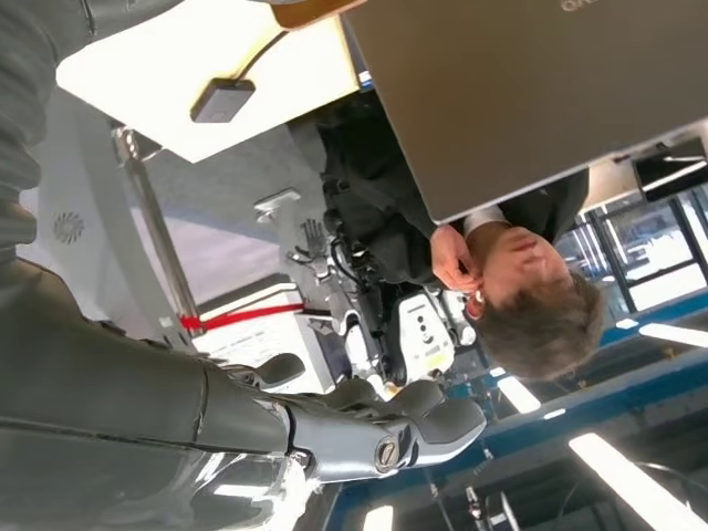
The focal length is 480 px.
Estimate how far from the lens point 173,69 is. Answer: 478 millimeters
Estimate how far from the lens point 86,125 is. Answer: 1494 millimeters
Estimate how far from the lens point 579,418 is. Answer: 3925 millimeters
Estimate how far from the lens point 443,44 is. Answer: 368 millimeters
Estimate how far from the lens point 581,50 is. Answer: 345 millimeters
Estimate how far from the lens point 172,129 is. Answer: 592 millimeters
